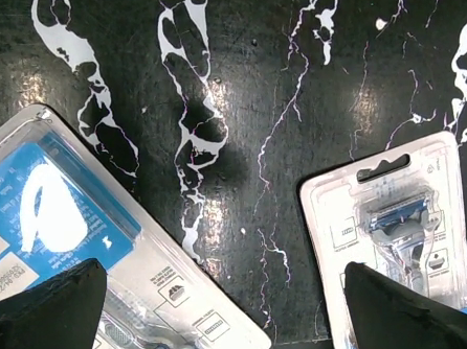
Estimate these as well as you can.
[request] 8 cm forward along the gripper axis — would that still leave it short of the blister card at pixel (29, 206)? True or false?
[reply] False
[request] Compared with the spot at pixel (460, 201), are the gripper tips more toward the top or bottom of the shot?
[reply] Bottom
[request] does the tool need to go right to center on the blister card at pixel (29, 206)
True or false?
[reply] False
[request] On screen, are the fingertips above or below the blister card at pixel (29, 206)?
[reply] Below
